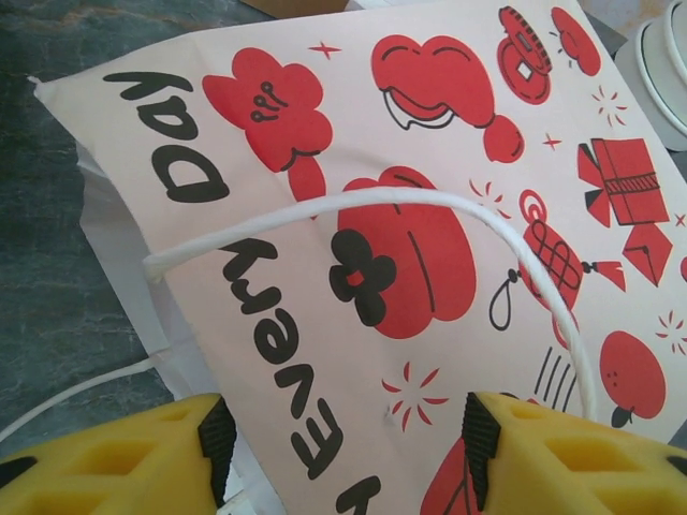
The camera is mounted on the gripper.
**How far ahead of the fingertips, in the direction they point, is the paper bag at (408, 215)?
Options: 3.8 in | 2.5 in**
2.5 in

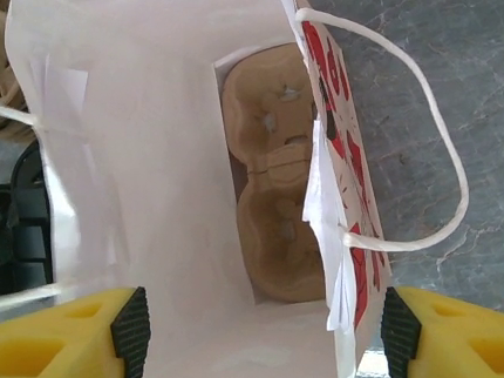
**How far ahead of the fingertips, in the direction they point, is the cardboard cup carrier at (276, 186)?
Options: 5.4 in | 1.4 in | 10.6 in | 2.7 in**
10.6 in

